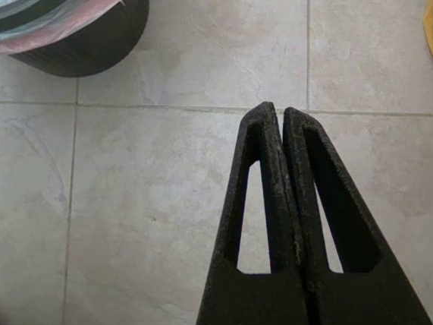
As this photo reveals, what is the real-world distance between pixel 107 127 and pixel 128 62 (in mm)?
92

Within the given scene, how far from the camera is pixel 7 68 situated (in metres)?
0.660

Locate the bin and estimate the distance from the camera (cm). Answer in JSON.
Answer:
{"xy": [90, 42], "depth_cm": 52.8}

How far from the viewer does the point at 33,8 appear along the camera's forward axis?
0.387 metres

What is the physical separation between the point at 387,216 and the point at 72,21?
447 mm

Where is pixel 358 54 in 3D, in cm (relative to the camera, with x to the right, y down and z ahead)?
(18.9, -14.5, 63.4)

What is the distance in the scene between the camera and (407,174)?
24.58 inches

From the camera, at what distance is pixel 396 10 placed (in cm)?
63.3

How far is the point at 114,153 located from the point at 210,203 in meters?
0.142

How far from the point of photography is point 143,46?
2.136 feet

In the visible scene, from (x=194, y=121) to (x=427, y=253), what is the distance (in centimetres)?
34.9

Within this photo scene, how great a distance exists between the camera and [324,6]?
63.8 centimetres

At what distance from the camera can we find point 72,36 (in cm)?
48.8

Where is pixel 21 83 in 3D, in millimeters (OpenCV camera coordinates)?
(-262, -106, 657)

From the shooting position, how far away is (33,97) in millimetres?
655
